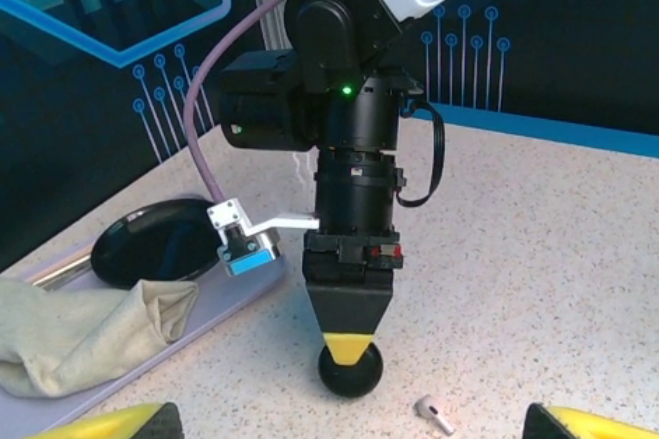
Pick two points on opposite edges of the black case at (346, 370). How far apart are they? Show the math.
True span ≈ 4.7 cm
Opposite edges: (319, 371), (382, 369)
Apparent span = √((382 − 319)² + (371 − 369)²) = 63 px
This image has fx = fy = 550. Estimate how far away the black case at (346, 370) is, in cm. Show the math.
Depth = focal length × true span / apparent span = 550 × 4.7 / 63 = 41.0 cm
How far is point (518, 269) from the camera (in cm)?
51.0
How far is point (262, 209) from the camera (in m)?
0.64
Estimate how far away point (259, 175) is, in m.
0.70
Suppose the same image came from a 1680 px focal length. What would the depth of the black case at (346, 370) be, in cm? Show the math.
Depth = focal length × true span / apparent span = 1680 × 4.7 / 63 = 125.3 cm
